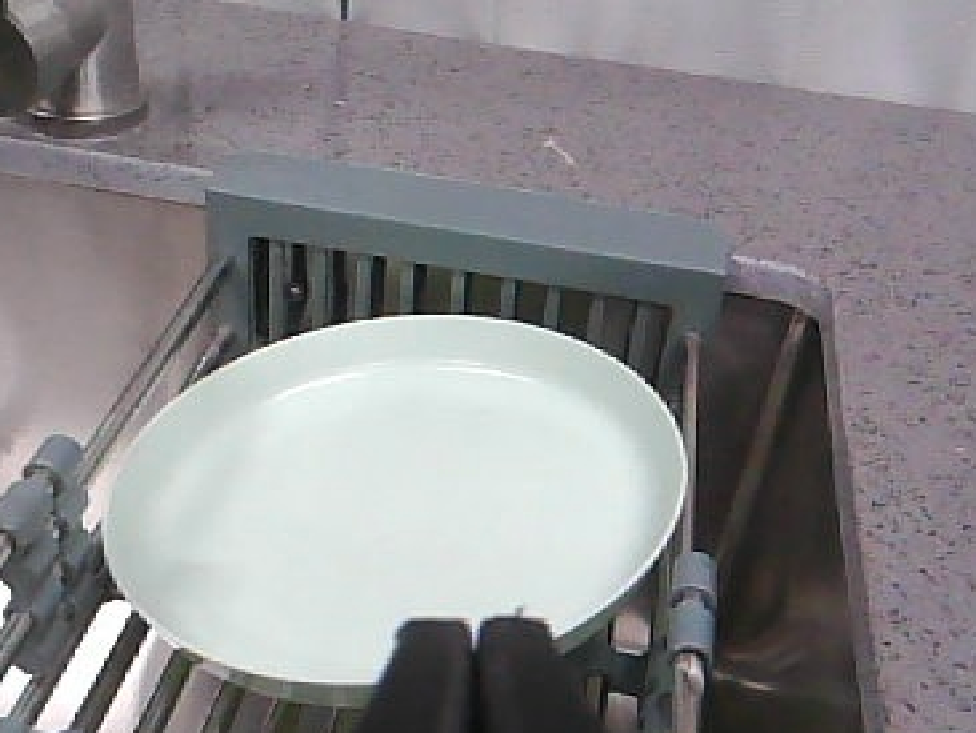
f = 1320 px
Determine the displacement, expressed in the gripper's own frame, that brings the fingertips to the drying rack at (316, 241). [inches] left: 2.2, down: 2.2, forward: 14.9
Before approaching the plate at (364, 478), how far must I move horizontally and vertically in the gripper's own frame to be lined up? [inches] left: 1.4, down: 4.7
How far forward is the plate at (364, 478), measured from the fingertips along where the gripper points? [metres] 0.302
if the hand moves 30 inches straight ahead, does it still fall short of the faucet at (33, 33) nope
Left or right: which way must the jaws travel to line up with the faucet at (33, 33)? left
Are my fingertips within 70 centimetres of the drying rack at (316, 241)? yep
